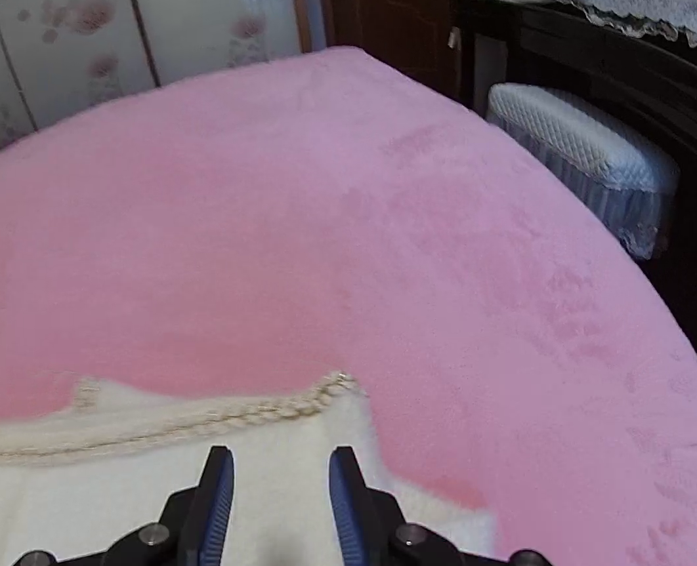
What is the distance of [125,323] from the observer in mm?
296

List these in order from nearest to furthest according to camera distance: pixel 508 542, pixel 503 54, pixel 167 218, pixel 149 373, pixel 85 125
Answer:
pixel 508 542
pixel 149 373
pixel 167 218
pixel 85 125
pixel 503 54

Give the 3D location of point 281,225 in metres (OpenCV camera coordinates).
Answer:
(-0.063, -0.057, 0.383)

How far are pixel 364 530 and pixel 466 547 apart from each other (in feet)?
0.385

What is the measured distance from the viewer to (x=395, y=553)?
0.070 meters

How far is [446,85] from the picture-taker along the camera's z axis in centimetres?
256.8

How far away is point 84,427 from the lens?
21.1 centimetres

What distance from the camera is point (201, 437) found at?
203 mm

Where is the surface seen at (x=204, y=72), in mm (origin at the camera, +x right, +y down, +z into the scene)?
(-636, -1056, 1676)

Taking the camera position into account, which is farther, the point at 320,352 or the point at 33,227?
the point at 33,227

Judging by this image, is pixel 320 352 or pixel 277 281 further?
pixel 277 281

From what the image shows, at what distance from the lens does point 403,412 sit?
0.752 ft

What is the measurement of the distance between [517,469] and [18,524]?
31.0 centimetres

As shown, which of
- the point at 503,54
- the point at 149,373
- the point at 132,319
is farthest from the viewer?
the point at 503,54

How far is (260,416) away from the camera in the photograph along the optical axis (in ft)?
0.691

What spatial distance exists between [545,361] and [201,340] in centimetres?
24.7

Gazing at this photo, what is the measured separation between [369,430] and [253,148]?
46.4cm

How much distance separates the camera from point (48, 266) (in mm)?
378

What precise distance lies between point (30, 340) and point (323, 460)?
0.998 ft

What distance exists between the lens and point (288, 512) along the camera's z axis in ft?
0.560

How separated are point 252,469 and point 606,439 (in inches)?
8.70

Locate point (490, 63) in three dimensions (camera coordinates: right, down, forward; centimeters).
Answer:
(67.5, -101.4, 155.7)

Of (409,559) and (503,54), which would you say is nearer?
(409,559)
